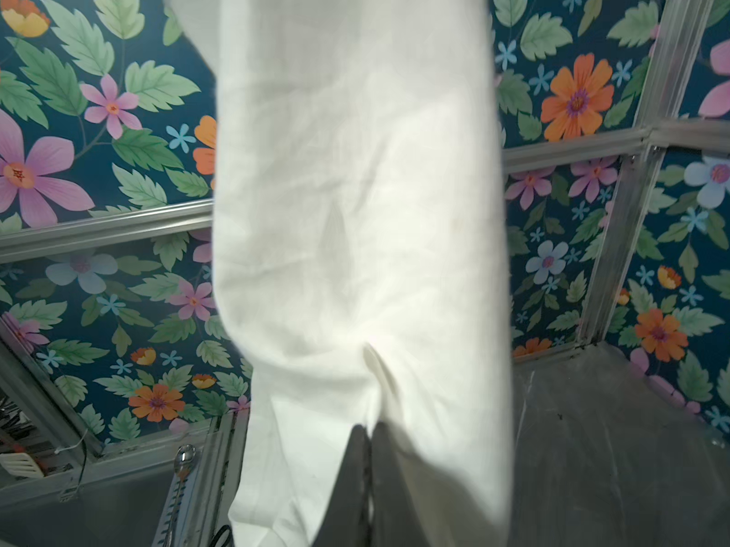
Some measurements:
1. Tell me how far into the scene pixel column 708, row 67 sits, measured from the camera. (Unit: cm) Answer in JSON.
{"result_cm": 40.4}
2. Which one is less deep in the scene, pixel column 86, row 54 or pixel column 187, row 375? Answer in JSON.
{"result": "pixel column 86, row 54"}
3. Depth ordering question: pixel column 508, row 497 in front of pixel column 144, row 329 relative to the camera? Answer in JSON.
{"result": true}
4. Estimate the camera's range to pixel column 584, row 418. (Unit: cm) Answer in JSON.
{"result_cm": 51.9}
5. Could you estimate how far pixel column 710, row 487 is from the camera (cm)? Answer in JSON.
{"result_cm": 41.9}
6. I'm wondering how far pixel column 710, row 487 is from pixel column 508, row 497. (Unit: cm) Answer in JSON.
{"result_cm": 57.6}
